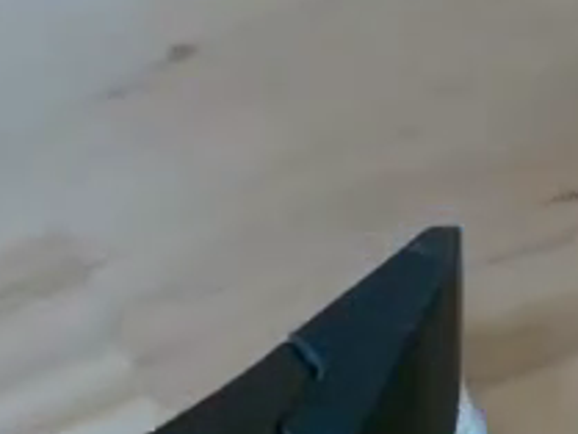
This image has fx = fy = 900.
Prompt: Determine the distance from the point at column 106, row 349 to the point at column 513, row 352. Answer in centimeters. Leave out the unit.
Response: 6.4

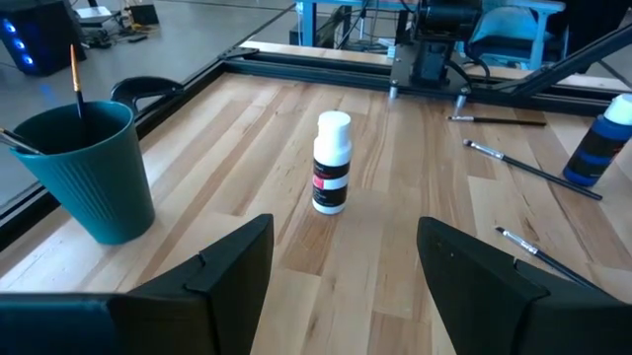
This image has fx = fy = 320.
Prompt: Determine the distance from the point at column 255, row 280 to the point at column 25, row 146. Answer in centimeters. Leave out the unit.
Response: 23.1

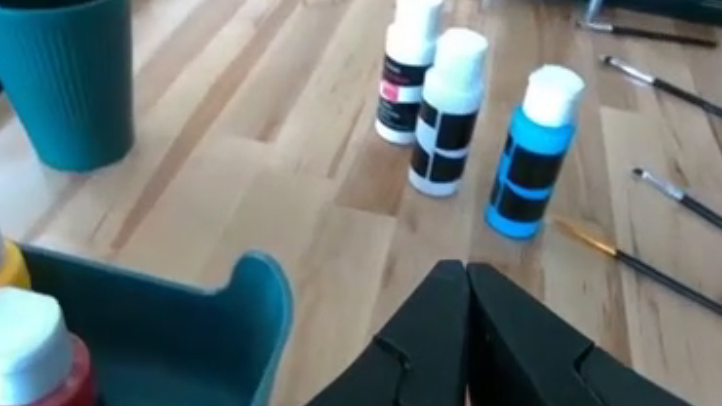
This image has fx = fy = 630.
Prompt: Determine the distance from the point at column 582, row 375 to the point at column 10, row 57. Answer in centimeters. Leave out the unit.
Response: 33.3

